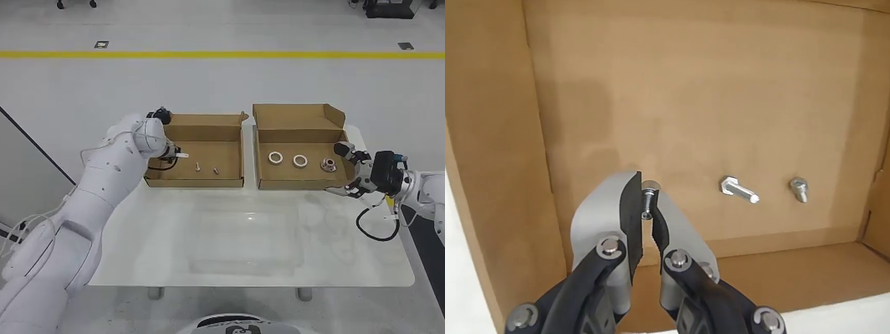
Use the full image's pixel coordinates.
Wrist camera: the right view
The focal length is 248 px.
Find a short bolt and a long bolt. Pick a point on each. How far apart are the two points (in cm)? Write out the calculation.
Short bolt: pixel (798, 188), depth ≈ 20.2 cm
Long bolt: pixel (739, 190), depth ≈ 18.8 cm
Gap in the image plane ≈ 5.5 cm
Depth gap = 20.2 − 18.8 = 1.4 cm
Distance = √(gap in the image plane² + depth gap²) = √(5.5² + 1.4²) = 5.7 cm
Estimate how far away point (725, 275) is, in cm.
20.2
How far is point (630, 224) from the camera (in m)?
0.117
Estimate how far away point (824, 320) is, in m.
0.273
